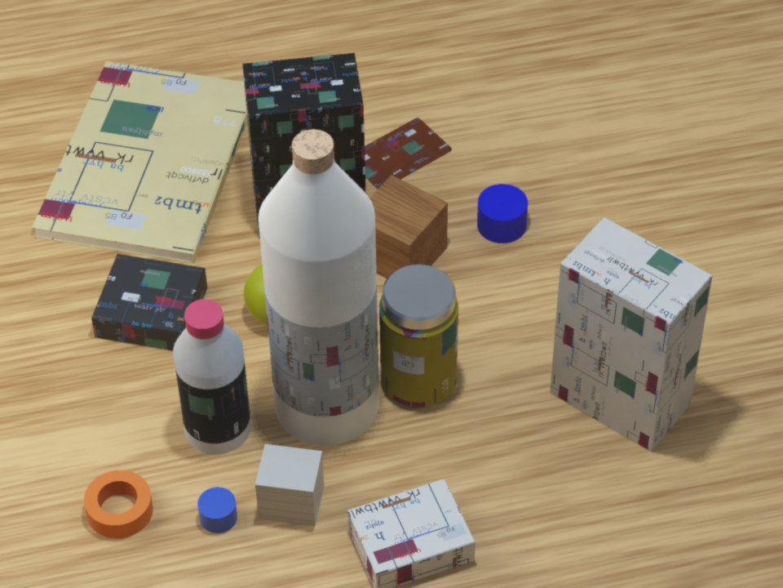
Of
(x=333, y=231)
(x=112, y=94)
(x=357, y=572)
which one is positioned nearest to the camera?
(x=333, y=231)

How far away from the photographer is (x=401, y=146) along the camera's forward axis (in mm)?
1924

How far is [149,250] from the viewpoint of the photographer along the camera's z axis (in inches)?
72.31

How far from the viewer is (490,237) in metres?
1.84

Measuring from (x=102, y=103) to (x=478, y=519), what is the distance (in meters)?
0.58

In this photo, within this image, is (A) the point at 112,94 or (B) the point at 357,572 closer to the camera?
(B) the point at 357,572

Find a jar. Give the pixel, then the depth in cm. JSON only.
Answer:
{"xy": [418, 336], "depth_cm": 165.1}

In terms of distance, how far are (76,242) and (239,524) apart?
0.34 m

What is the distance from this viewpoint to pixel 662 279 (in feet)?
5.24

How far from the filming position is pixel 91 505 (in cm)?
164.6

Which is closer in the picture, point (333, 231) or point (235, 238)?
point (333, 231)

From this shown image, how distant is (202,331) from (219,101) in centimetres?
40.8

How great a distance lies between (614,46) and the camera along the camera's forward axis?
6.592ft

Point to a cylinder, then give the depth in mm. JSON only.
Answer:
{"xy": [502, 213], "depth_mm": 1827}

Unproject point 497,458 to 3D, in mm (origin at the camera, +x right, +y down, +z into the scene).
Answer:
(88, 135, 1695)

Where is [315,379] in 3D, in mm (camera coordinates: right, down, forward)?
(-61, 68, 1637)

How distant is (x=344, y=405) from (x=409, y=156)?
0.33 m

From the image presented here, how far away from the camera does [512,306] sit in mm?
1799

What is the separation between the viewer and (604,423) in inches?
67.48
